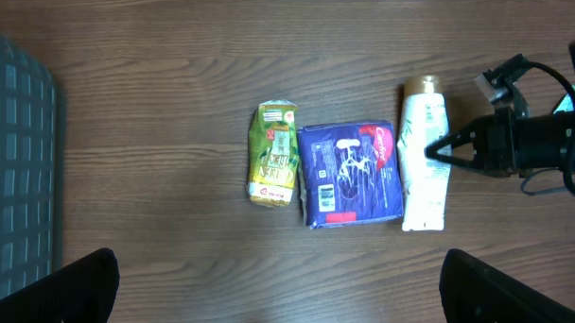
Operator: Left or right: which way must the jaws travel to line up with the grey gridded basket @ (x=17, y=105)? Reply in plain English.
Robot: Pretty sure it's left.
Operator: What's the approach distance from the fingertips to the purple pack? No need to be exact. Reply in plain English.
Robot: Approximately 10 inches.
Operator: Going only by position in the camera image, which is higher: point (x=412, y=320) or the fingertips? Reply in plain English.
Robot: In the camera image, the fingertips appear higher than point (x=412, y=320).
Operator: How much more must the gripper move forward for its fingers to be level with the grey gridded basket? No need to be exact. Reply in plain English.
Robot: Estimated 10 inches.
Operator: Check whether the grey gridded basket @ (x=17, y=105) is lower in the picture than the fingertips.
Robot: No.
